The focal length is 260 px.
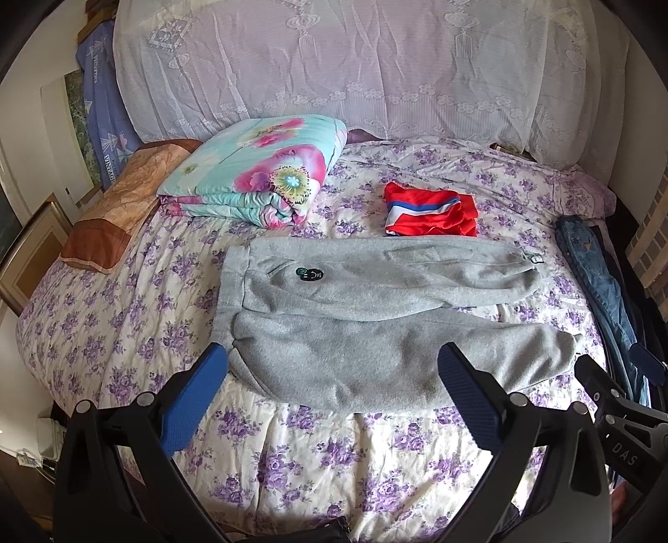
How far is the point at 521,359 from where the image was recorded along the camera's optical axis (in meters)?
0.31

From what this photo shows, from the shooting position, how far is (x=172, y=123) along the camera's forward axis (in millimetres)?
730

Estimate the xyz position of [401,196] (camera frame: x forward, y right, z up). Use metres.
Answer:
(0.564, 0.162, 0.181)

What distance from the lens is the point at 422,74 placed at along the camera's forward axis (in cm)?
52.7

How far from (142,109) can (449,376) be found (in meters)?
1.21

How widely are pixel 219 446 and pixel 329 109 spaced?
879 millimetres

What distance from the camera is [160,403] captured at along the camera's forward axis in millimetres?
65

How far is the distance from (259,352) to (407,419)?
0.740 ft

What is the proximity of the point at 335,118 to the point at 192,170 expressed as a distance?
18.25 inches

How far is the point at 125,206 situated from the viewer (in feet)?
1.74

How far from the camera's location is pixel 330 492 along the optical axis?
240 millimetres

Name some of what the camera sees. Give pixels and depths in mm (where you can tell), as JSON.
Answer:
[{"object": "brown pillow", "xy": [113, 209]}, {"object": "folded red garment", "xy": [430, 209], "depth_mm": 547}, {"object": "folded floral quilt", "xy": [255, 176], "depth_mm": 498}, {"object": "lace-covered headboard", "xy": [334, 63]}]

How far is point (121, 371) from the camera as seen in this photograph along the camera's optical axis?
12.61 inches

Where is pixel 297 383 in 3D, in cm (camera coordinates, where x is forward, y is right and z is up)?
(30.9, -4.4, -14.1)

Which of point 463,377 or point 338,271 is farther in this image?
point 338,271

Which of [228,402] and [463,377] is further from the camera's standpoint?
[228,402]

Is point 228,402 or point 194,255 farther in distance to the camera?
point 194,255

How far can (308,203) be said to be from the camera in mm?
534
